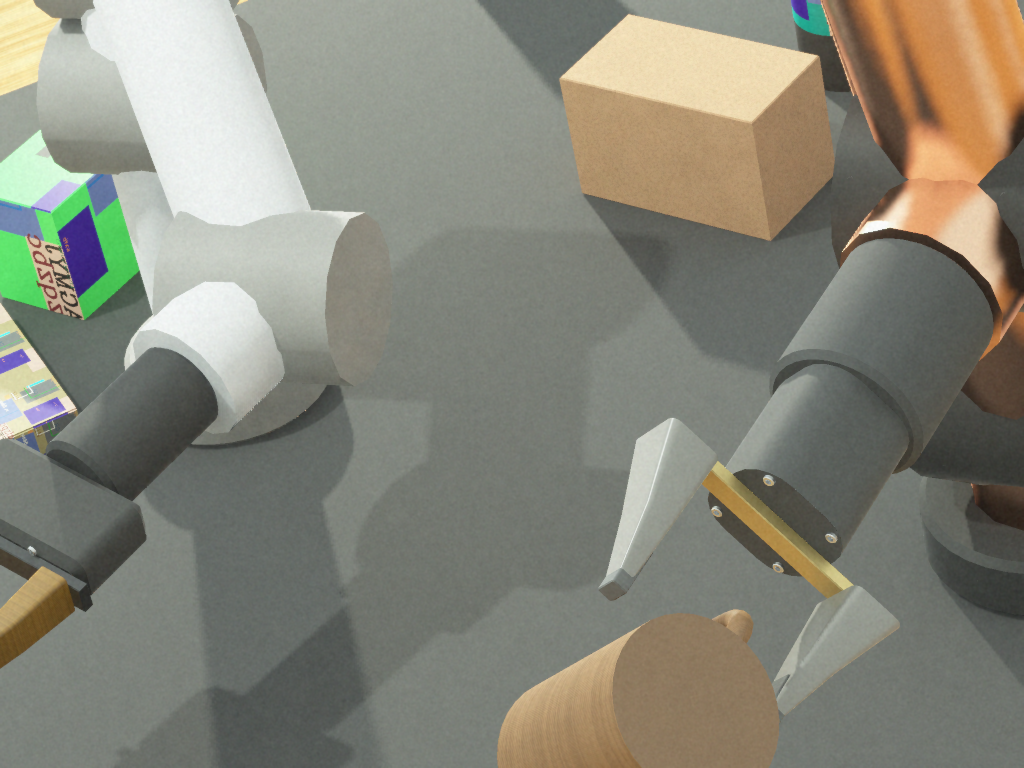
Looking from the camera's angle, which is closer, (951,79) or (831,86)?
(951,79)

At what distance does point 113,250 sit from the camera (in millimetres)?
2088

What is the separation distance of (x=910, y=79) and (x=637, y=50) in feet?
2.005

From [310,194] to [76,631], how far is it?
1.291 feet

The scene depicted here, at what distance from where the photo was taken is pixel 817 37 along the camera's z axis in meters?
2.115

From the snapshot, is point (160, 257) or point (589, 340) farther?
point (589, 340)

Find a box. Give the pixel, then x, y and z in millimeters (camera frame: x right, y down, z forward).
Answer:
(699, 125), at (106, -146, 2000)

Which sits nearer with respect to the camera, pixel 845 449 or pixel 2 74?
pixel 845 449

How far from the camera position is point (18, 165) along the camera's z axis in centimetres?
208.2

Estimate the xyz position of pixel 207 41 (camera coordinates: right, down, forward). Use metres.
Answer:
(-0.154, -0.174, 1.802)

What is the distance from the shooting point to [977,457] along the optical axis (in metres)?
1.702

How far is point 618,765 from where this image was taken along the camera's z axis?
1296mm

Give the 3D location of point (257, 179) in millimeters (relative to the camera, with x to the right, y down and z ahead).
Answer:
(-127, -102, 1773)

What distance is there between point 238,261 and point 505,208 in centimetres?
37.6

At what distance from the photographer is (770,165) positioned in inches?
78.82

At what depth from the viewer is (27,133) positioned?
2260 mm

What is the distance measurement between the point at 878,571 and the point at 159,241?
42.8 centimetres

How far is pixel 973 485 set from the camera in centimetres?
174.8
